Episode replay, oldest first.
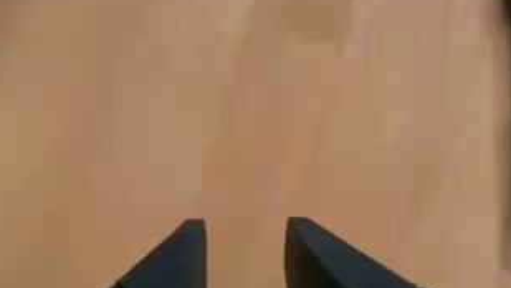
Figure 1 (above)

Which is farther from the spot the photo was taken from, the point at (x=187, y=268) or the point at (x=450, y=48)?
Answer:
The point at (x=450, y=48).
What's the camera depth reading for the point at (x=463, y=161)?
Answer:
26.6 centimetres.
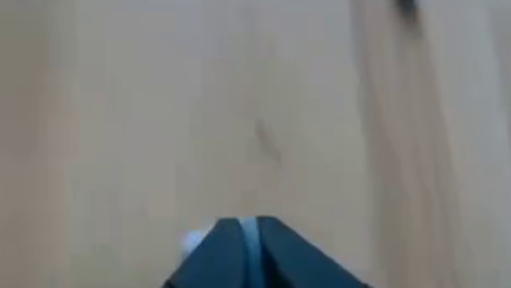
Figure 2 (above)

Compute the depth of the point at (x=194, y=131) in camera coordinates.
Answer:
15.5 centimetres.
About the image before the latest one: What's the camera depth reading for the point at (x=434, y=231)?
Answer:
25.5 centimetres.
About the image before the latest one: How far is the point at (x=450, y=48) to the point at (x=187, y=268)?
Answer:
22.9 centimetres.
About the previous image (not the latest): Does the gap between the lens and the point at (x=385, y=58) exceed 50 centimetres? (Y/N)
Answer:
N.
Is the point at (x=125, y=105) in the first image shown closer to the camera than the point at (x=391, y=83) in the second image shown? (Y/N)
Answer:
N.
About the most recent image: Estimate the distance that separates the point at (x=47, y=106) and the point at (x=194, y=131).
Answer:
4.3 centimetres.
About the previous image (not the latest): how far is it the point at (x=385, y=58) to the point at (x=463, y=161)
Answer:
6.0 centimetres.
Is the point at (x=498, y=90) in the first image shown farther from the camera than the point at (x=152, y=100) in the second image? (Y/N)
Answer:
Y.
